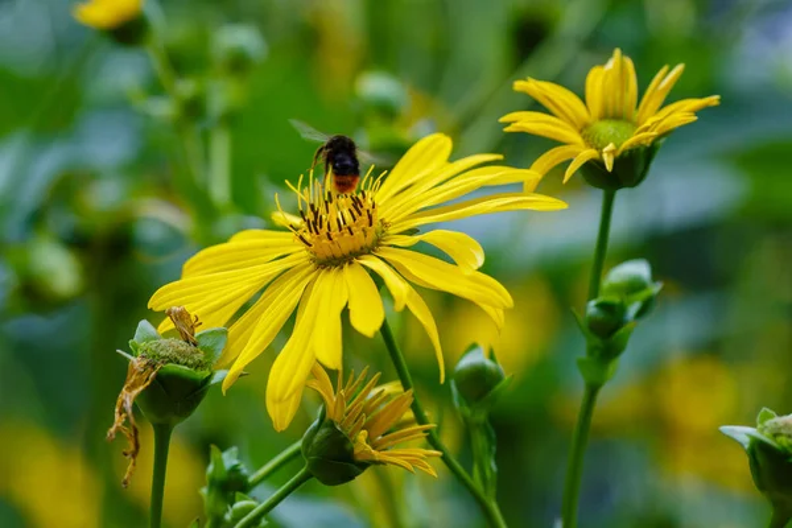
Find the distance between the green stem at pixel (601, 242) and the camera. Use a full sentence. By my estimate, the green stem at pixel (601, 242) is 315 millimeters from the camera.
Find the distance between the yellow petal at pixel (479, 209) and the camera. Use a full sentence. By my estimate, the yellow petal at pixel (479, 209) is 291 millimeters from the camera.
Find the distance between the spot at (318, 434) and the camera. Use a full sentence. By my estimate, the spot at (318, 434) is 286 millimeters from the camera.
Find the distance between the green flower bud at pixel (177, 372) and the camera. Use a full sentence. By my estimate, the green flower bud at pixel (177, 372) is 282 millimeters from the camera.
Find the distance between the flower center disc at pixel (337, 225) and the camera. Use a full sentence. By my estimate, the flower center disc at pixel (337, 225) is 318 millimeters from the camera.
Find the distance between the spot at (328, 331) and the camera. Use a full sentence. By my estimate, the spot at (328, 331) is 271 millimeters from the camera.
